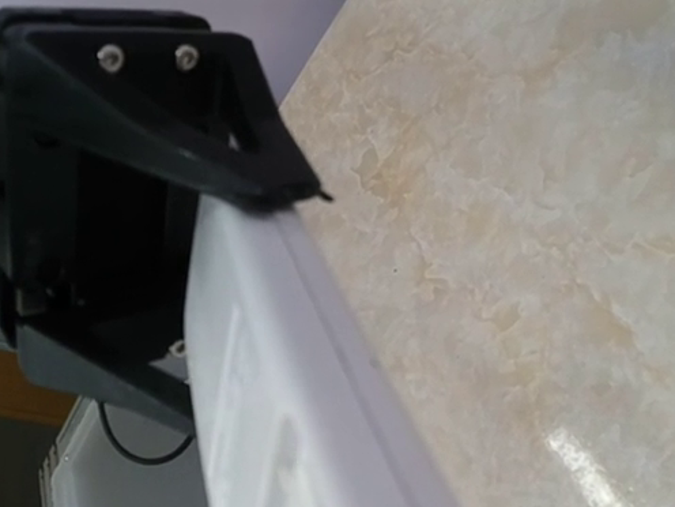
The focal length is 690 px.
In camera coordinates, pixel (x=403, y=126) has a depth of 53.1 cm.
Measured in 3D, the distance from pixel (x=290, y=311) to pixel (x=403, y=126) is 45.1 cm.
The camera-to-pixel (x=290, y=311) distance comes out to 9.6 cm.
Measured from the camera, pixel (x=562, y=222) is 38.8 cm away.
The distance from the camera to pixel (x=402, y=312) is 47.3 cm.
